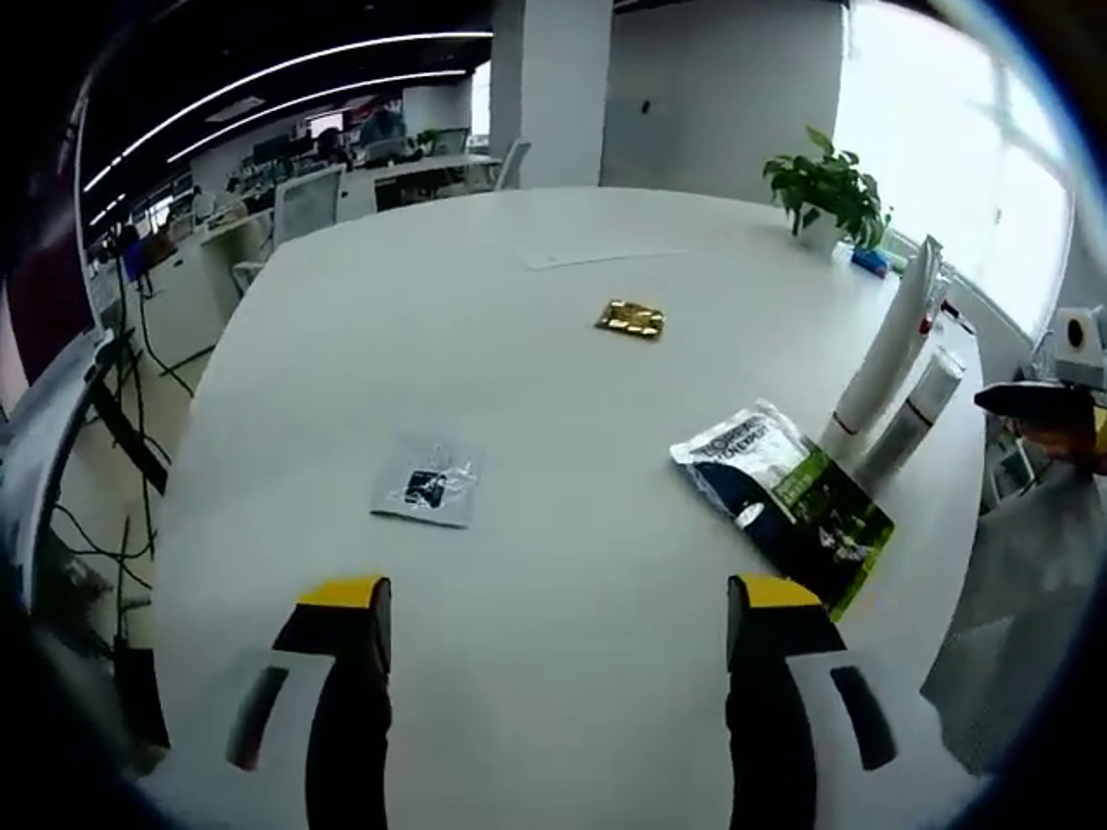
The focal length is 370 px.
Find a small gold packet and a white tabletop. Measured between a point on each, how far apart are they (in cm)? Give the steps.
Small gold packet: at (630, 319), depth ≈ 35.7 cm
White tabletop: at (519, 398), depth ≈ 26.8 cm
Difference across the image ≈ 13.1 cm
Depth difference = 35.7 - 26.8 = 8.9 cm
Distance = sqrt(difference across the image^2 + depth difference^2) = sqrt(13.1^2 + 8.9^2) = 15.8 cm
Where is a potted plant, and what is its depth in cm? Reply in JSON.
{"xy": [831, 187], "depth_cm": 60.1}
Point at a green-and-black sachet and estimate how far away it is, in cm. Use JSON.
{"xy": [787, 502], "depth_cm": 20.1}
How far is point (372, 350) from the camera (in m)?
0.308
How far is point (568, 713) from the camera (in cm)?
12.4
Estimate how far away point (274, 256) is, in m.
0.576
